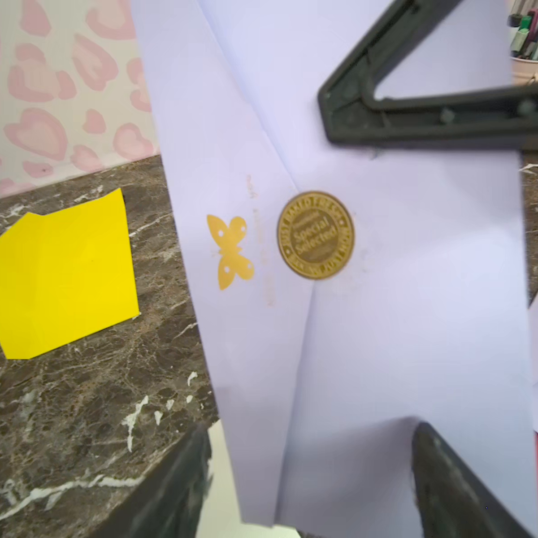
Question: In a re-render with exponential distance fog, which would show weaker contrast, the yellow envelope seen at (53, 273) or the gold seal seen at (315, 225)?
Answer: the yellow envelope

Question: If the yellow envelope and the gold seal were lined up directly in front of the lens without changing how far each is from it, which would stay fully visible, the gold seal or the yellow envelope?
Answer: the gold seal

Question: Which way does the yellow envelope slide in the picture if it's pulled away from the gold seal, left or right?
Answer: left

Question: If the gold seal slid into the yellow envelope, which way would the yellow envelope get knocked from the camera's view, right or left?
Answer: left

